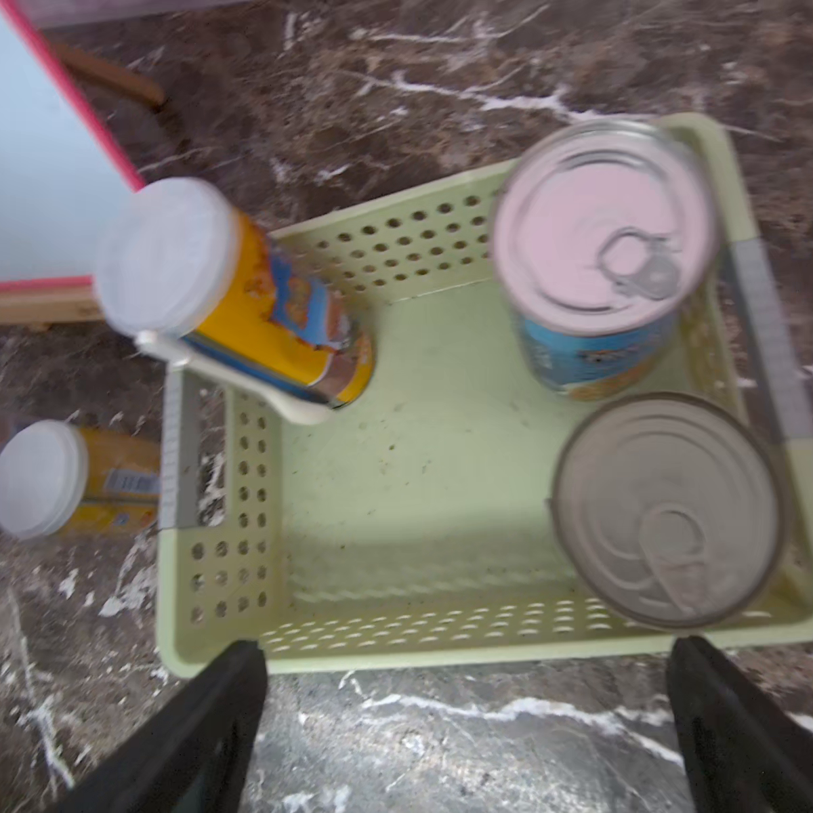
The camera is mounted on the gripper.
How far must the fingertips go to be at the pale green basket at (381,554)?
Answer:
Around 201mm.
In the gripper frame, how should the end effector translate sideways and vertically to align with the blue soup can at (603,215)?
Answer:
Right 55mm; up 71mm.
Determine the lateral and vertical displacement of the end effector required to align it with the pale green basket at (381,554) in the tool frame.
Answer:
Left 51mm; down 117mm.
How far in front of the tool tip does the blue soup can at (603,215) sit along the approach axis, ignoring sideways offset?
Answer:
Around 132mm.
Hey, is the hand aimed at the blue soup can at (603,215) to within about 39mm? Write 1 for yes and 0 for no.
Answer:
0
